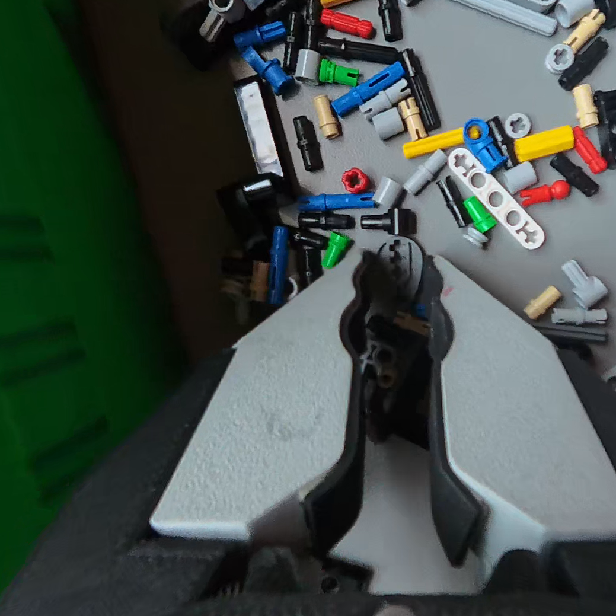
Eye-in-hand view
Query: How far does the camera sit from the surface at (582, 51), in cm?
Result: 12.8
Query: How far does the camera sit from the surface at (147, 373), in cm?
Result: 14.8
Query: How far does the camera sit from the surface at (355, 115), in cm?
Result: 14.9
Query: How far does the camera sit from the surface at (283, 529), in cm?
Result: 6.8
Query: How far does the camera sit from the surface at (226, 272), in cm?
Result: 15.6
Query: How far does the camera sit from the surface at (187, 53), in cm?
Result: 15.4
